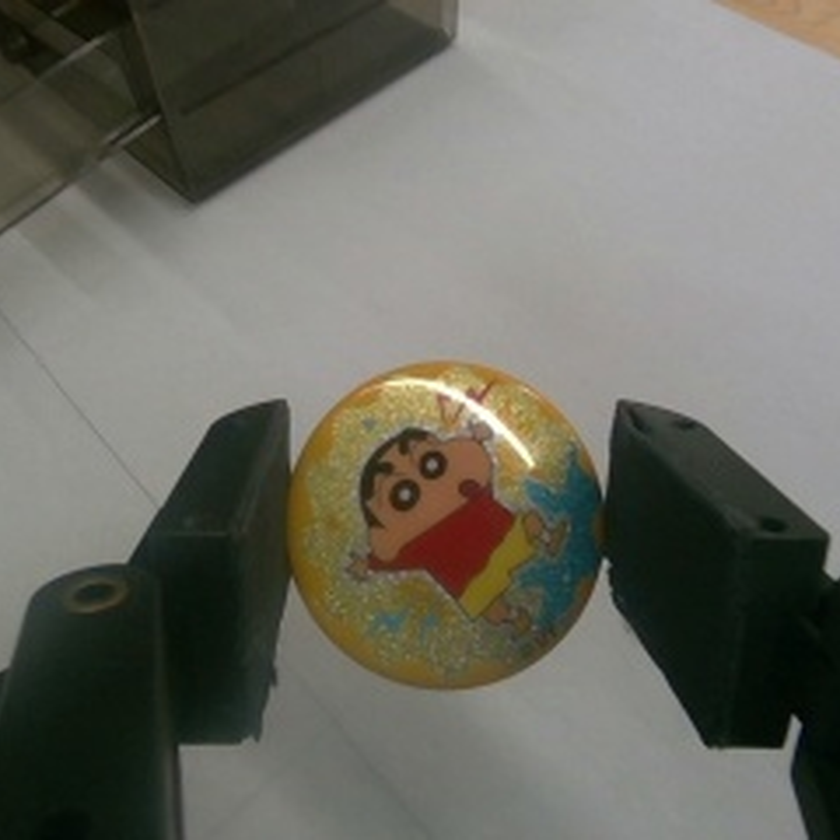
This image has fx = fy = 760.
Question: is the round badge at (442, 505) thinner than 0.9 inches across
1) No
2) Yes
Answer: 1

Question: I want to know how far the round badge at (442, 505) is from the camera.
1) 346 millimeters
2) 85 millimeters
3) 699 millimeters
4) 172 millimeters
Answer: 2

